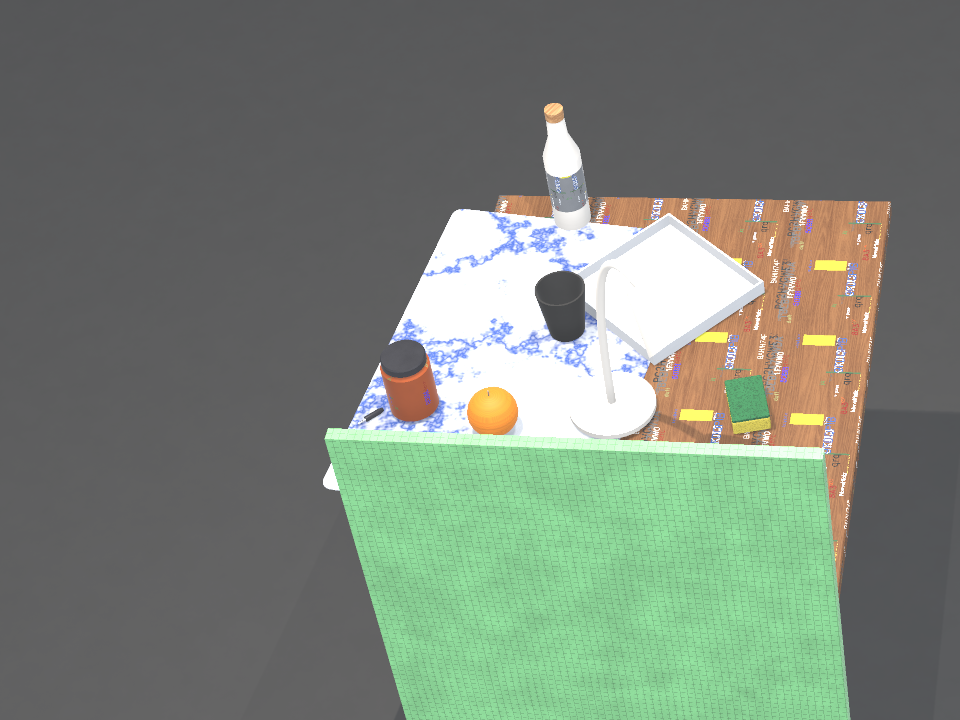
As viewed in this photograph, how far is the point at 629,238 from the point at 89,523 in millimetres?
1280

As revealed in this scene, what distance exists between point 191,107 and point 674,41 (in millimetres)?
1057

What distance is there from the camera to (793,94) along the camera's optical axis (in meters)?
5.383

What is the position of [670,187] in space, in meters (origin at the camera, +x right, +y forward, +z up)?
(0.383, 5.240, 0.347)

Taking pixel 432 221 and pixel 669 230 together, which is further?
pixel 432 221

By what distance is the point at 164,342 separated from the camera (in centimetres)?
515.2

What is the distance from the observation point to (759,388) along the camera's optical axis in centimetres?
386.6

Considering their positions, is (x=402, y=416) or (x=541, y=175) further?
(x=541, y=175)

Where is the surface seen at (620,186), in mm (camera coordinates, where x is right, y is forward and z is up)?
(284, 5266, 350)

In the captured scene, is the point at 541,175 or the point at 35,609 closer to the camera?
the point at 35,609

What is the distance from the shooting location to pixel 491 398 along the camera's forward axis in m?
3.880

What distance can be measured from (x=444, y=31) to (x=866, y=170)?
106.0 centimetres

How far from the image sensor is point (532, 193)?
5.293 m

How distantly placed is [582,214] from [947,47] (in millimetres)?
1508

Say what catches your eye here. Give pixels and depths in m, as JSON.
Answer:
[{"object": "cup", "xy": [562, 304], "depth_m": 3.972}, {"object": "sponge", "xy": [747, 404], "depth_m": 3.847}]

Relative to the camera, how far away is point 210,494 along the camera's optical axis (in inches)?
190.45

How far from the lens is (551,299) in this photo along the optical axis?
4.048 meters

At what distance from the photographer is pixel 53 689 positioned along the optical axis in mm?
4563
